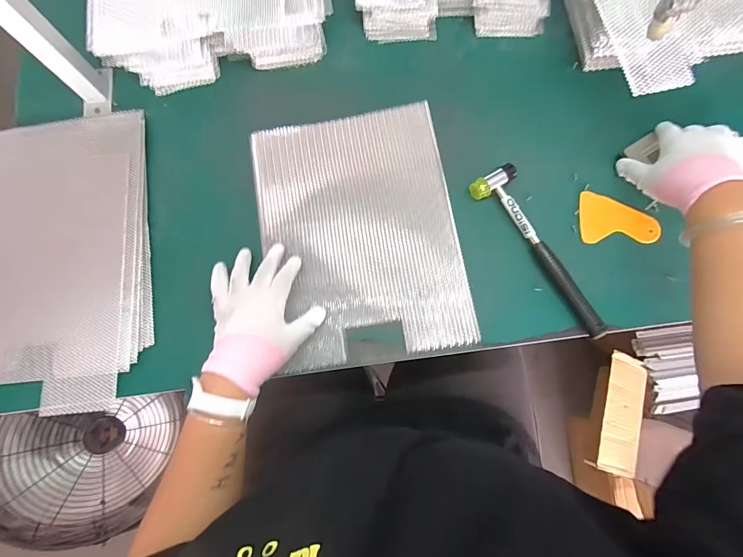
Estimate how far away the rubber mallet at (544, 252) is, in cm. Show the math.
Opposite edges: (498, 167), (595, 339)
Actual size ~ 25.1 cm
Size in the image = sqrt((595 - 498)**2 + (339 - 167)**2) = 197 px
Focal length ~ 370 px
Distance = focal length * actual size / size in the image = 370 * 25.1 / 197 = 47.1 cm
